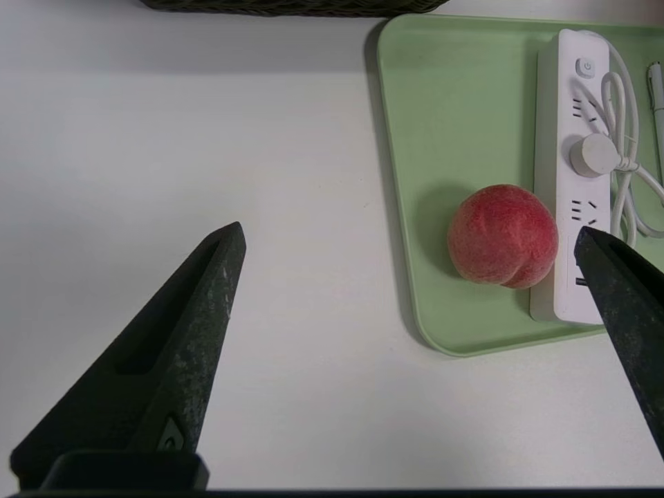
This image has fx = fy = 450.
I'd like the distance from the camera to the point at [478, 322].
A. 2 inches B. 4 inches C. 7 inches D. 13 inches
D. 13 inches
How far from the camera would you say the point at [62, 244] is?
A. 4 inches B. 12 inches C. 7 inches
B. 12 inches
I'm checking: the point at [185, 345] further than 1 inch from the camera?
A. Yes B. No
A. Yes
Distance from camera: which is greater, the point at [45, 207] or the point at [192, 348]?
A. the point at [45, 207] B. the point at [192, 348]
A. the point at [45, 207]
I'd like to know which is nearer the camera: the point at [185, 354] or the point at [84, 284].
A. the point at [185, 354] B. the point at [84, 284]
A. the point at [185, 354]
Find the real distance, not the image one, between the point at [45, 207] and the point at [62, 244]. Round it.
1 inch
